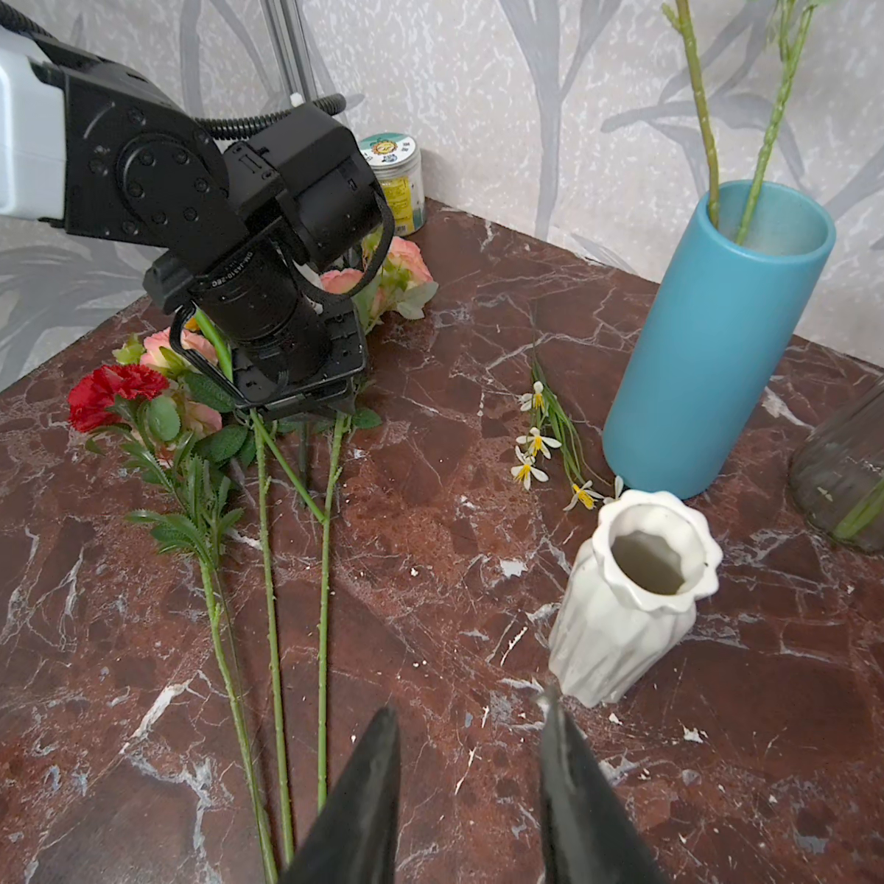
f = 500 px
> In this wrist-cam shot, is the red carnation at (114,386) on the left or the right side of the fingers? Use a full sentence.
Aligning the TCP with the red carnation at (114,386) requires a shift to the left.
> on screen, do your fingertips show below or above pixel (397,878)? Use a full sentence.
In the 2D image, the fingertips are above pixel (397,878).
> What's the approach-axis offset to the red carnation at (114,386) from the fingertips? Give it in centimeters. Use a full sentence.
For the fingertips to be even with the red carnation at (114,386), the arm must advance 30.9 cm.
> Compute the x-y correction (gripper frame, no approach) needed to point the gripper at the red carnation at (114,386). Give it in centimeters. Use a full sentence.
Aligning the claw with the red carnation at (114,386) in the end effector's frame takes 28.4 cm left and 4.9 cm down.
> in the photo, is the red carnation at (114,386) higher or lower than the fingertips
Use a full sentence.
In the photo, the red carnation at (114,386) appears higher than the fingertips.
